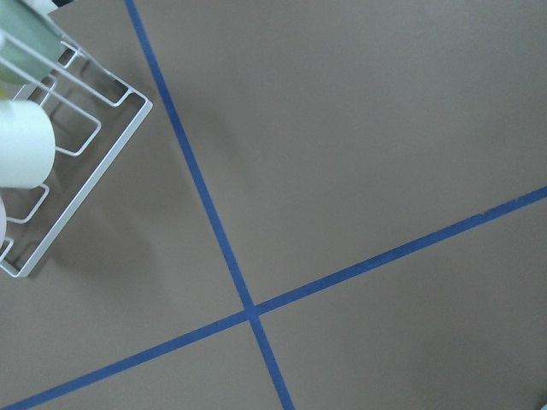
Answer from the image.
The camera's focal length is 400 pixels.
Taking depth into account, pixel (x=391, y=218) and pixel (x=198, y=342) are 218 millimetres apart.
Seen from the camera, pixel (x=198, y=342) lies at a depth of 381 millimetres.
The image puts pixel (x=336, y=192) at a depth of 386 millimetres.
